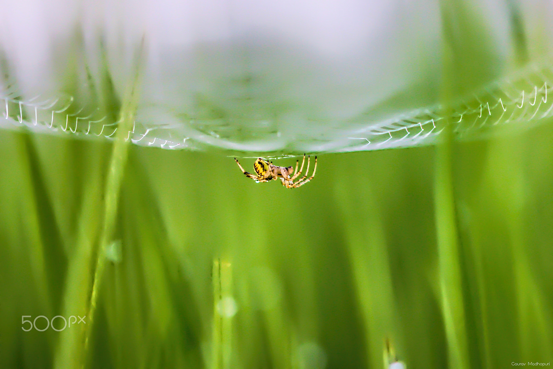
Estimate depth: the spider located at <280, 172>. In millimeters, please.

69 mm

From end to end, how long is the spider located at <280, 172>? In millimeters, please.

15 mm

